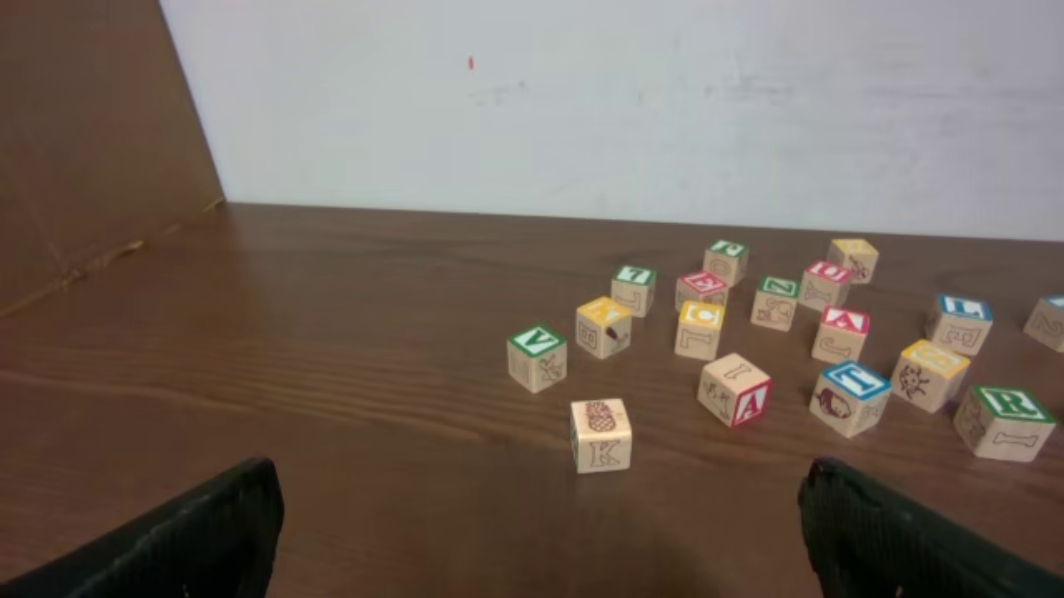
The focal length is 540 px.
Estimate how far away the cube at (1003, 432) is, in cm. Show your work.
Real size: about 4.2 cm
Endpoints: (1001, 459), (1008, 387)
Size in pixels = sqrt((1008 - 1001)^2 + (459 - 387)^2) = 72 px
Depth = focal length * real size / size in pixels = 540 * 4.2 / 72 = 31.5 cm
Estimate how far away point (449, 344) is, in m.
0.419
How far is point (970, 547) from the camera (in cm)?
6.3
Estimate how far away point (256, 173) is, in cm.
67.9
